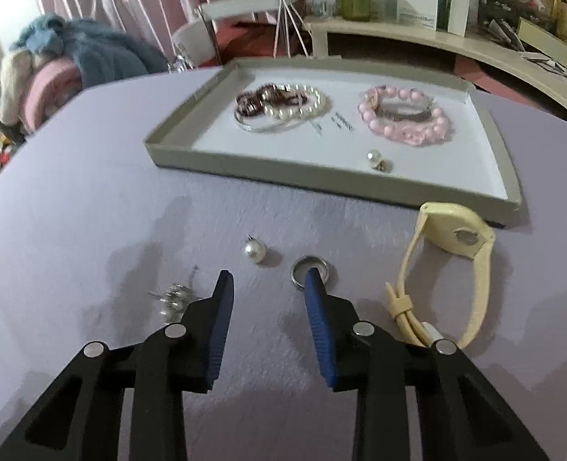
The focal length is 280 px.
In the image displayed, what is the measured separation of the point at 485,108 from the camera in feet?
0.674

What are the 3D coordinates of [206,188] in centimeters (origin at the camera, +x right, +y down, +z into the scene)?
(-5.9, -3.2, 20.7)

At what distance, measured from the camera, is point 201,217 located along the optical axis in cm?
19.1

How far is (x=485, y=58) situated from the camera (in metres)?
0.401

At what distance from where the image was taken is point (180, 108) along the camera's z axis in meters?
0.243

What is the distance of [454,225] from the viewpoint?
5.09 inches

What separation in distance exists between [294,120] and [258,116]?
38 millimetres

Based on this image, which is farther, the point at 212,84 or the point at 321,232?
the point at 212,84

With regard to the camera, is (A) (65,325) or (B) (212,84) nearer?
(A) (65,325)

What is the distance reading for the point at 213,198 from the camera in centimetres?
20.0

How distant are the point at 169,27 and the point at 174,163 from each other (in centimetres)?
101.9

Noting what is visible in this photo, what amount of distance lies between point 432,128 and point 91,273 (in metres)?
0.310

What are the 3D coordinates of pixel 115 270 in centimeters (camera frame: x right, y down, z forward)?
(-11.9, 3.1, 17.1)

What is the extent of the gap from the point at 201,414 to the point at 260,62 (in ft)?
1.182

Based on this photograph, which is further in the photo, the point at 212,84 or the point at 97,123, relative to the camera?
the point at 97,123

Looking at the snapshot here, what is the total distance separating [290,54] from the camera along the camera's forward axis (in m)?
0.573

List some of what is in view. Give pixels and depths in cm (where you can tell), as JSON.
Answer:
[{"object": "cream strap", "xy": [442, 276], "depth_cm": 14.4}, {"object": "loose pearl earring", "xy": [253, 252], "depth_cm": 16.2}, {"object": "silver ring", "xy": [297, 277]}, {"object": "tray", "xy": [315, 179], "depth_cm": 18.1}, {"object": "purple table", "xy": [68, 208], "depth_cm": 21.9}]

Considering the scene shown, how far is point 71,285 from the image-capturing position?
16.5cm
